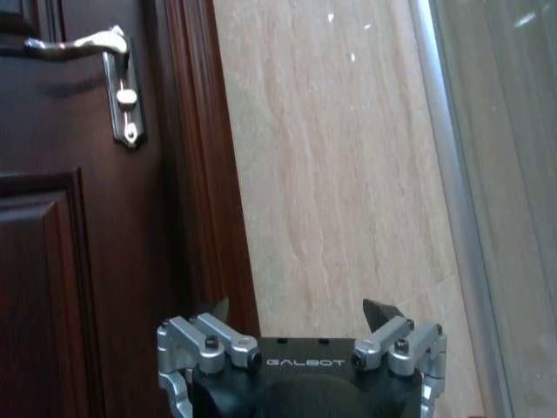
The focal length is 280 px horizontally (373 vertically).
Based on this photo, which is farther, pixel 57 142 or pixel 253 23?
pixel 253 23

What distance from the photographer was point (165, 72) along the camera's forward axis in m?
0.427

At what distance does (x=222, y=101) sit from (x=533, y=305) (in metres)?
0.644

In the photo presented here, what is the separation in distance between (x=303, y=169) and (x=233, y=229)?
15.1 cm

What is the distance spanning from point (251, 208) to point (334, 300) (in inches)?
7.24

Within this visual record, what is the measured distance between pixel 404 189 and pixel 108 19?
58.3cm

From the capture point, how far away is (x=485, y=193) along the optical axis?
0.600m

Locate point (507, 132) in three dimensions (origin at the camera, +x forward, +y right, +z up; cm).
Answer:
(56.3, 45.0, 11.8)

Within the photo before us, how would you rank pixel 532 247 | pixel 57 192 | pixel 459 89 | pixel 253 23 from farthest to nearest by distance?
pixel 459 89 → pixel 532 247 → pixel 253 23 → pixel 57 192

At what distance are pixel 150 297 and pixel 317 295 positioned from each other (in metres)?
0.262

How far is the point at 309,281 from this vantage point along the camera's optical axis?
0.458 meters

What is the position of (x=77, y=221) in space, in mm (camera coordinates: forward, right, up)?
(409, -299, -11)

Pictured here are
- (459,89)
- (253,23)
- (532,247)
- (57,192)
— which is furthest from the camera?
(459,89)

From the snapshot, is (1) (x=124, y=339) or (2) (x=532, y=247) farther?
(2) (x=532, y=247)

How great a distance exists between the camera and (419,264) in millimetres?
578

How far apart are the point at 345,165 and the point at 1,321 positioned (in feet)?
1.738

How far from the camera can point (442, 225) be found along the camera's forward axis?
0.628 m

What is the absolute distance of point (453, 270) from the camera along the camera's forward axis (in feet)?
2.051

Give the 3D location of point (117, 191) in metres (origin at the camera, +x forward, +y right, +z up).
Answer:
(0.437, -0.255, 0.024)

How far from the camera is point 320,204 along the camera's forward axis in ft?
1.594

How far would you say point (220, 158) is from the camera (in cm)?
39.8

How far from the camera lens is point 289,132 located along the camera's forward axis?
475 millimetres

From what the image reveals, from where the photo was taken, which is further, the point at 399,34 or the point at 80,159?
the point at 399,34
